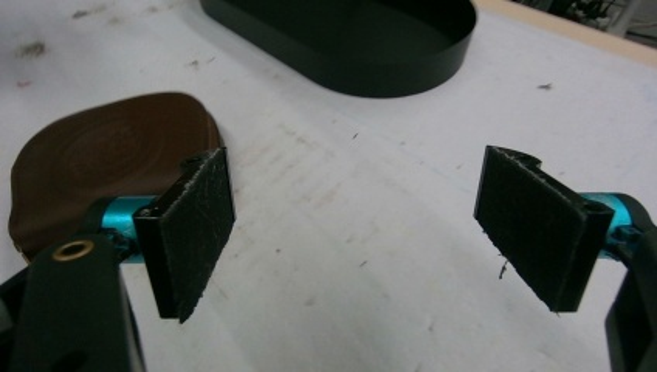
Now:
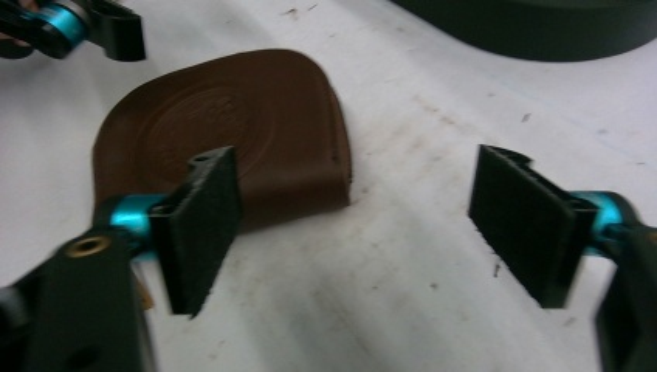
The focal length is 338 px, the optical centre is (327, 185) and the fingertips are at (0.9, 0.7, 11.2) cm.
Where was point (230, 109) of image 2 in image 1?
[130, 135]
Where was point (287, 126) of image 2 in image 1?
[171, 146]
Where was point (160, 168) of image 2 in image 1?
[72, 178]
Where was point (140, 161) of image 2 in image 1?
[53, 176]
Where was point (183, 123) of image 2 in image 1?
[91, 146]
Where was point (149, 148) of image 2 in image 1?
[62, 164]
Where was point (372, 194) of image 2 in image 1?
[242, 194]
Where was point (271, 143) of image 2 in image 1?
[158, 158]
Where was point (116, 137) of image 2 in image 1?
[33, 159]
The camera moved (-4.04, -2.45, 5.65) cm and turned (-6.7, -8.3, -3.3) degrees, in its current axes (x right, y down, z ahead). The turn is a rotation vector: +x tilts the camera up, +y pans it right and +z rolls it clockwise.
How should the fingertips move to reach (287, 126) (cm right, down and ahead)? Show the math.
Match in image 1: (171, 146)
Lens distortion: small
With the camera's turn undone = (171, 146) rotated by (6.7, 8.3, 3.3) degrees = (228, 101)
Parallax in x = 228 − 287 = -59 px
Pixels from centre = 228 − 327 = -99 px
Depth = (focal length × move right − pixels from centre × move ahead) ÷ parallax = (338 × (-4.04) − (-99) × 5.65) ÷ (-59) = (-1365.52 − (-559.35)) ÷ (-59) = -806.17 ÷ (-59) = 13.7 cm
Right of the camera = (x − centre x) × depth ÷ focal length = (287 − 327) × 13.7 ÷ 338 = -1.6 cm
Down from the camera = (y − centre y) × depth ÷ focal length = (126 − 185) × 13.7 ÷ 338 = -2.4 cm
Offset = (right, down, depth) − fingertips = (-1.6, -2.4, 13.7) − (0.9, 0.7, 11.2) = (-2.5, -3.1, 2.5) cm
Between the fingers? no
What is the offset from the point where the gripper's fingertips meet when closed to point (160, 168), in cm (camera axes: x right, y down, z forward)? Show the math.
Match in image 1: (72, 178)
Lens distortion: small
With the camera's turn undone = (72, 178) rotated by (6.7, 8.3, 3.3) degrees = (141, 128)
Parallax in y = 128 − 168 = -40 px
Pixels from centre = 128 − 185 = -57 px
Depth = (focal length × move down − pixels from centre × move ahead) ÷ parallax = (338 × (-2.45) − (-57) × 5.65) ÷ (-40) = (-828.1 − (-322.05)) ÷ (-40) = -506.05 ÷ (-40) = 12.7 cm
Right of the camera = (x − centre x) × depth ÷ focal length = (160 − 327) × 12.7 ÷ 338 = -6.3 cm
Down from the camera = (y − centre y) × depth ÷ focal length = (168 − 185) × 12.7 ÷ 338 = -0.6 cm
Offset = (right, down, depth) − fingertips = (-6.3, -0.6, 12.7) − (0.9, 0.7, 11.2) = (-7.2, -1.3, 1.5) cm
Between the fingers? no
